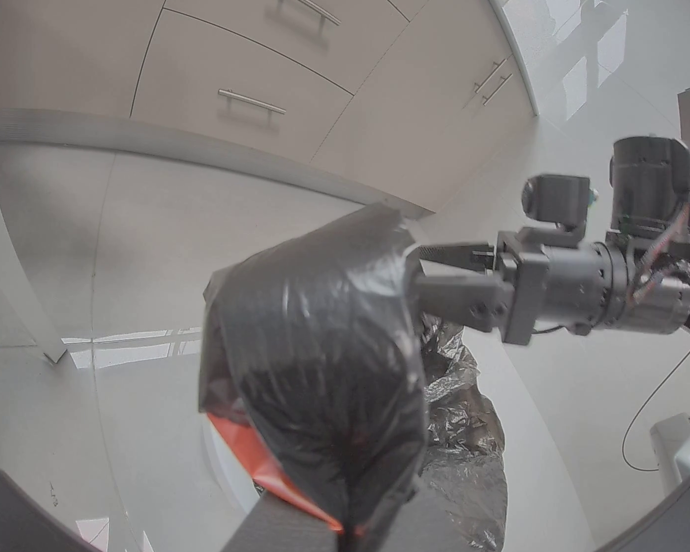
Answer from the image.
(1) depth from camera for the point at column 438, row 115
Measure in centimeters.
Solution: 69.8
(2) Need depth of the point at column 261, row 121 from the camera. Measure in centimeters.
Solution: 51.5
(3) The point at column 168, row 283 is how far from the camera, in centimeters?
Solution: 36.4
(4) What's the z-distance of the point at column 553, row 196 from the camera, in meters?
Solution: 0.119
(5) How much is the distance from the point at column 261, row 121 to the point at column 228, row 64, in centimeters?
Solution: 15.4
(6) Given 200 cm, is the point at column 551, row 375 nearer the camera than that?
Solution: yes
